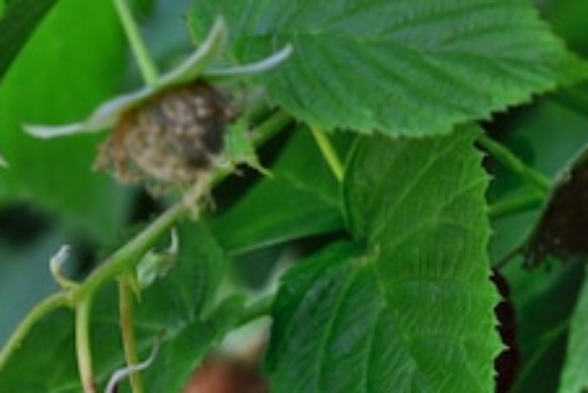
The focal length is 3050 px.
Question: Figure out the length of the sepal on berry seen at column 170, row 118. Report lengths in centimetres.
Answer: About 2.4 centimetres.

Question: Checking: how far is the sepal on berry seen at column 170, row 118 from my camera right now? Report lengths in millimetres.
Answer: That's 268 millimetres.

